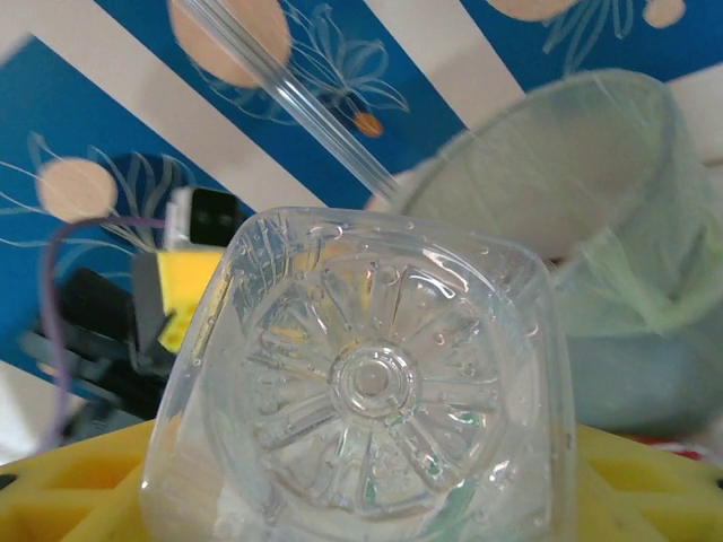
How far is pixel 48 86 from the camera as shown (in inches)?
26.06

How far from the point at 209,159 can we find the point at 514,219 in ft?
1.790

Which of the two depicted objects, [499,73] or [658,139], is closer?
[658,139]

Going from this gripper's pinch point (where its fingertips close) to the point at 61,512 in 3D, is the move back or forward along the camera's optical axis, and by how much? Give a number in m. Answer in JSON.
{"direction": "back", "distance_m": 0.035}

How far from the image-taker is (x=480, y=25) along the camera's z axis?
1.925 feet

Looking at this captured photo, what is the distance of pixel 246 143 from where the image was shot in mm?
833

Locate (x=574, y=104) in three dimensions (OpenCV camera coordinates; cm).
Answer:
(19.8, -15.4, 40.6)

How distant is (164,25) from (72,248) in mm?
410

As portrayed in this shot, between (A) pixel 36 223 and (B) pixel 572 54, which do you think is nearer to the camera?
(B) pixel 572 54

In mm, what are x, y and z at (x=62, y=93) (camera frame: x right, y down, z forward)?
(-454, -272, 673)

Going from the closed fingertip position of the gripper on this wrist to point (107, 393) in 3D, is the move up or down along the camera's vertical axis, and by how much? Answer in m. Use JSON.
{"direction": "down", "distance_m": 0.057}

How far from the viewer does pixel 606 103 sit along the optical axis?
0.375 m

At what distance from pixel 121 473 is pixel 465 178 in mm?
471

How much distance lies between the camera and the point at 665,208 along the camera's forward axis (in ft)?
0.872

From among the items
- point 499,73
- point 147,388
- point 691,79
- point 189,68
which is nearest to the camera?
point 147,388

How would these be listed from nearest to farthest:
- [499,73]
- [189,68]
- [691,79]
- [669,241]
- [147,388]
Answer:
[669,241] → [147,388] → [691,79] → [499,73] → [189,68]

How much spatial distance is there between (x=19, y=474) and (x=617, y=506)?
0.084 meters

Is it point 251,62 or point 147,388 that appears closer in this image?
point 147,388

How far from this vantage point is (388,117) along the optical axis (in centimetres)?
82.5

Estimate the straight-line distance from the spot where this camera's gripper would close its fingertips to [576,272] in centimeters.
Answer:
21.9

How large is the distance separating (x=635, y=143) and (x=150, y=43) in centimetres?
74.6

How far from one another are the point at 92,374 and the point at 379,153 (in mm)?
722

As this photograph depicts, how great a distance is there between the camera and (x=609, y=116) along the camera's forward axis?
38.6 centimetres

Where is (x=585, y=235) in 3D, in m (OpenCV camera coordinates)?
(0.268, -0.042, 0.523)

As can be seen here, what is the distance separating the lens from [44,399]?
55.0 cm

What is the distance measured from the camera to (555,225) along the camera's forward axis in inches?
20.47

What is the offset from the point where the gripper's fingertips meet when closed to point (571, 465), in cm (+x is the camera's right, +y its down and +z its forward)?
(3.1, -0.3, -2.6)
